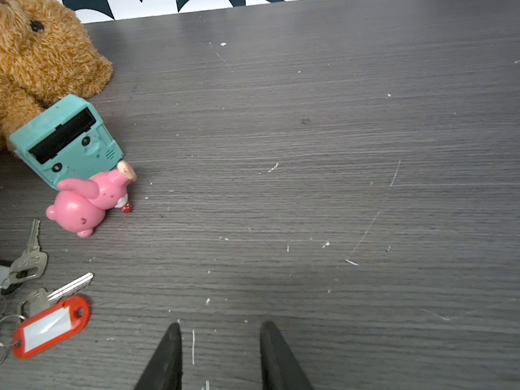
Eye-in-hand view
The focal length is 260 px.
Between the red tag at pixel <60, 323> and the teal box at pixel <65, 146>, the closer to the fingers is the red tag.
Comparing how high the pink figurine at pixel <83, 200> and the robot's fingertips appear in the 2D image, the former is higher.
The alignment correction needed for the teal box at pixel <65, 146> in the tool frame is 12 centimeters left and 2 centimeters up.
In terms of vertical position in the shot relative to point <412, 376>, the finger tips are further up.
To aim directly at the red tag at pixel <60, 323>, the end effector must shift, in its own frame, down.
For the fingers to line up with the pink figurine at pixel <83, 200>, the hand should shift 10 centimeters left.
